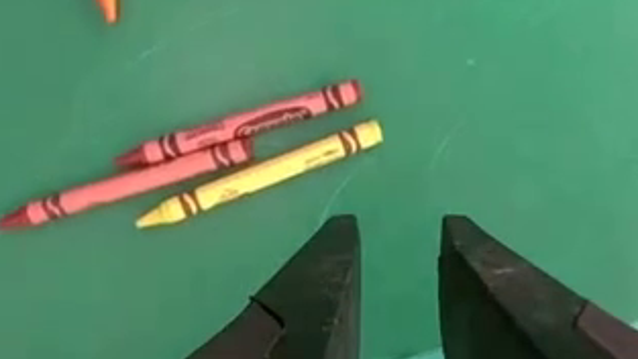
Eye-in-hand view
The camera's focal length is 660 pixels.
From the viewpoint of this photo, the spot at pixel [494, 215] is 0.244 meters away.
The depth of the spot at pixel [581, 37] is 0.247 meters.
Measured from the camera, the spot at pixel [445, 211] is 0.243 meters away.
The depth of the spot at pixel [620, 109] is 0.247 meters.
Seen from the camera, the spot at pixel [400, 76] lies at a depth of 0.245 meters.
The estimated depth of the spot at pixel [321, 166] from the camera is 0.243 meters.
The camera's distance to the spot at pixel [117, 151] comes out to 0.241 meters.
